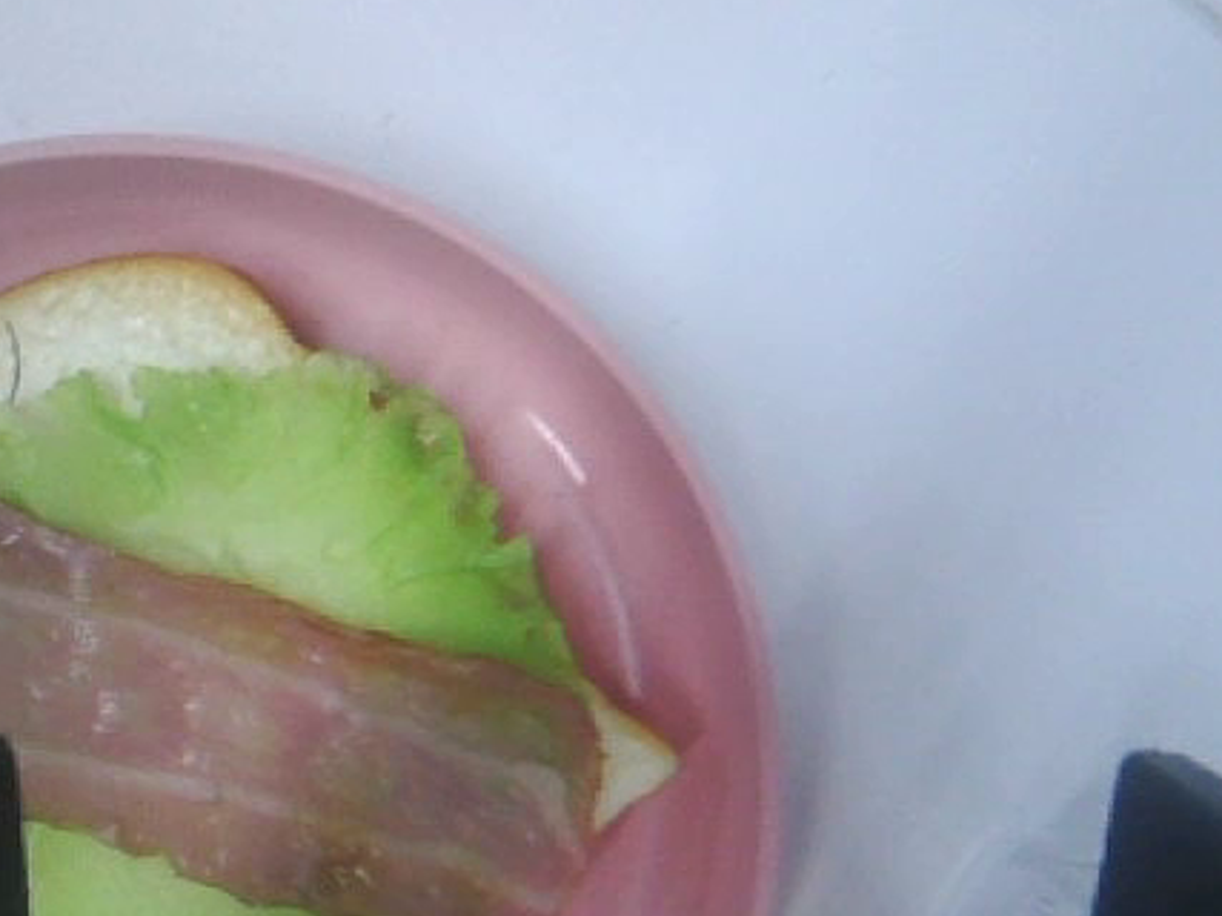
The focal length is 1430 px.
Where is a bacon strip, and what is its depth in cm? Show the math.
Position in the image: (339, 771)
Edge pixels: (114, 840), (179, 573)
Apparent span = sqrt((179 - 114)^2 + (840 - 573)^2) = 275 px
True span: about 4.1 cm
Distance = focal length * true span / apparent span = 1430 * 4.1 / 275 = 21.3 cm
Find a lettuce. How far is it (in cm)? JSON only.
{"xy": [316, 482], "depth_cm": 23.1}
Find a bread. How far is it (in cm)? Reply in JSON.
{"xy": [124, 313], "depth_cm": 23.1}
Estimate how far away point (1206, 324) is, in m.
0.290
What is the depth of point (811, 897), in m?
0.266
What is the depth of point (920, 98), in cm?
28.4
